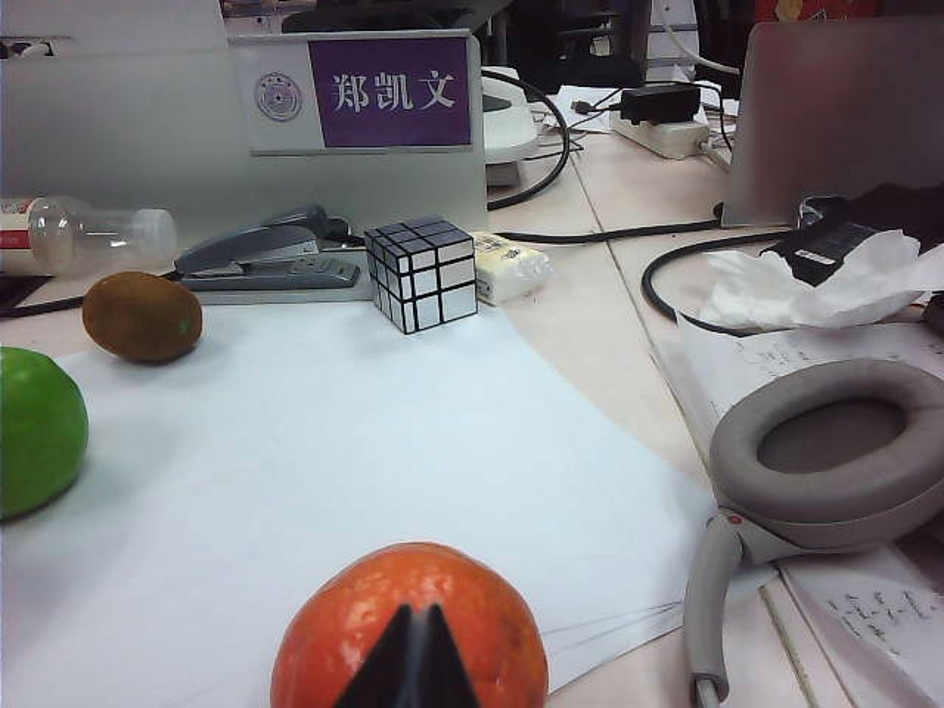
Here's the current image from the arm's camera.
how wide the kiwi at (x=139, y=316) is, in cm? 7.1 cm
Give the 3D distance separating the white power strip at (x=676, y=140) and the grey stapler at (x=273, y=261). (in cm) 49.4 cm
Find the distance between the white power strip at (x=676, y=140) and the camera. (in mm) 775 mm
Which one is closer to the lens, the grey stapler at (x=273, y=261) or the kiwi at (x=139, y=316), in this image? the kiwi
